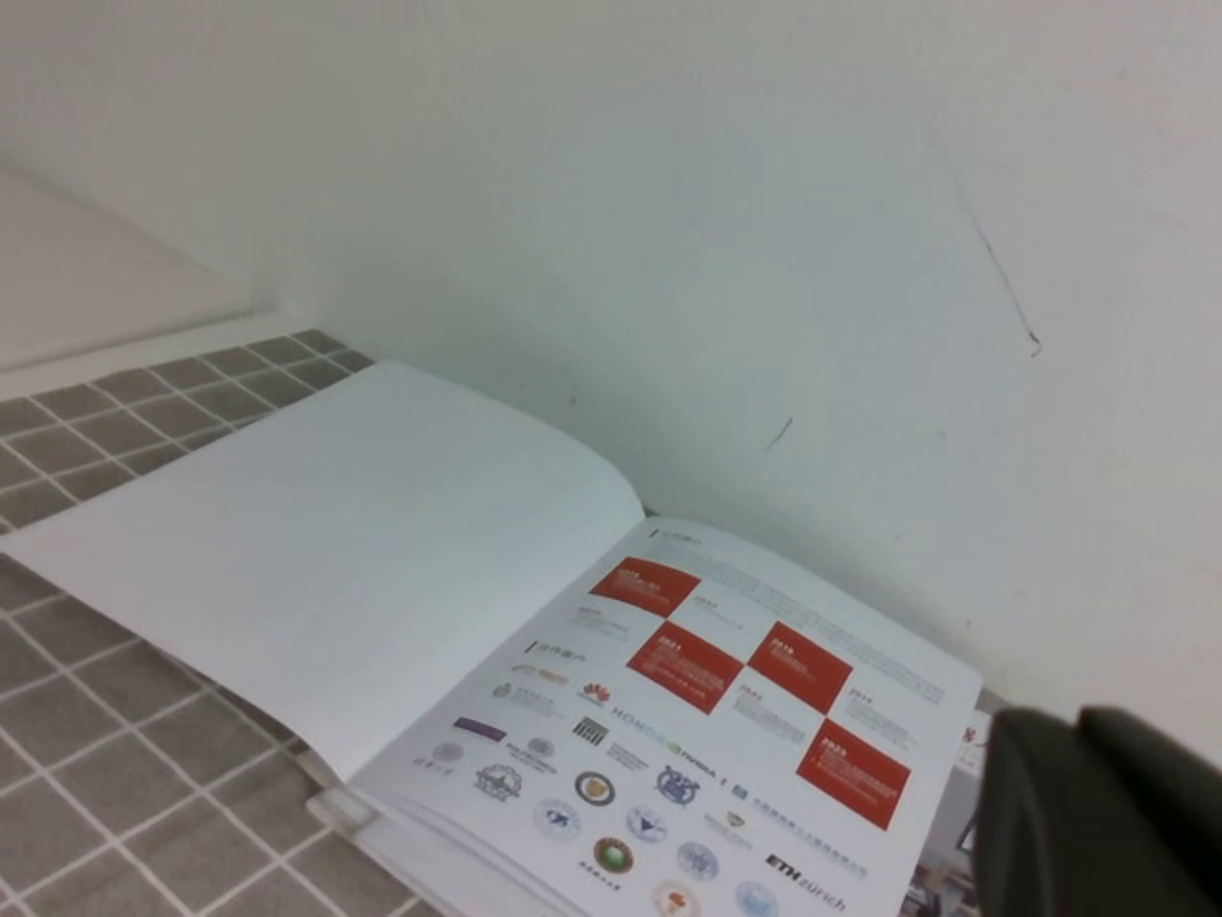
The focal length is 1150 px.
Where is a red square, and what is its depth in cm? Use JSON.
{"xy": [684, 663], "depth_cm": 58.7}
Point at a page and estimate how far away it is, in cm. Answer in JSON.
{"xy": [707, 736], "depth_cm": 54.9}
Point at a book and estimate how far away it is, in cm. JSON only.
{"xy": [579, 705], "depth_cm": 54.0}
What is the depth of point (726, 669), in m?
0.595
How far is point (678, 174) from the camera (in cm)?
63.7
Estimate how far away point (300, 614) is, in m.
0.562
